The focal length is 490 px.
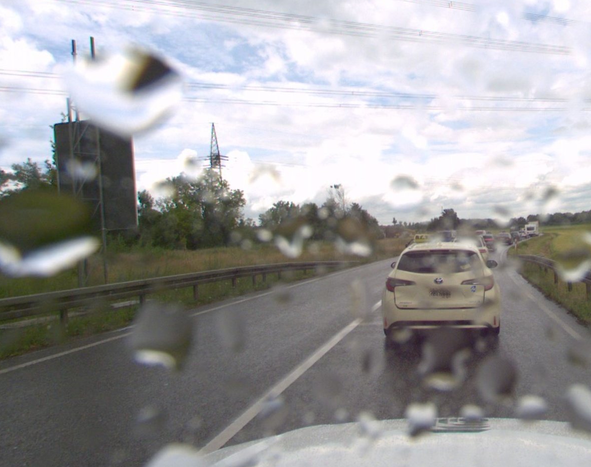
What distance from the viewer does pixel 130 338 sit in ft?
29.0

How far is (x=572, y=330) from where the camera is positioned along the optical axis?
6.76 metres

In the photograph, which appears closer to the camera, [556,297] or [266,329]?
[266,329]

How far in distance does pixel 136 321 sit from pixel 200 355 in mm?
3787

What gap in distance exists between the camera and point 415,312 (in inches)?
246

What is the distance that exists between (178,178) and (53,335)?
7294 cm

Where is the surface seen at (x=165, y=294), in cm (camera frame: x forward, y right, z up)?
(1377, -299, -152)

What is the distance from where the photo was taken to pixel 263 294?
14.3 m

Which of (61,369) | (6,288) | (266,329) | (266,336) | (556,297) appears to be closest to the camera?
(61,369)

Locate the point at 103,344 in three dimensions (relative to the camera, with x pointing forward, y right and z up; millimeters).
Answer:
(8389, -2633, -1632)

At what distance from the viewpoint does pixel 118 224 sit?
1263 cm

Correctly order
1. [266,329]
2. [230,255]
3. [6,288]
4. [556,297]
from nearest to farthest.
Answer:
[266,329] < [556,297] < [6,288] < [230,255]

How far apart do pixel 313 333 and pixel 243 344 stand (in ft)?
3.64

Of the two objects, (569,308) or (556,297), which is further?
(556,297)

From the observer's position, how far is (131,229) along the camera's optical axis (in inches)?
491

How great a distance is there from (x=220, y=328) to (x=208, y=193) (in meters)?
72.0

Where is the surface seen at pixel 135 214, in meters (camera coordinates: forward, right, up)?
(12.42, -3.29, 0.41)

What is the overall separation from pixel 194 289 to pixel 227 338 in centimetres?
742

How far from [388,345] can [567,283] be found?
7.99 meters

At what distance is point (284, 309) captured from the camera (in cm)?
1114

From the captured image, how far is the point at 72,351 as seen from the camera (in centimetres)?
805

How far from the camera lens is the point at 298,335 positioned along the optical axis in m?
8.11
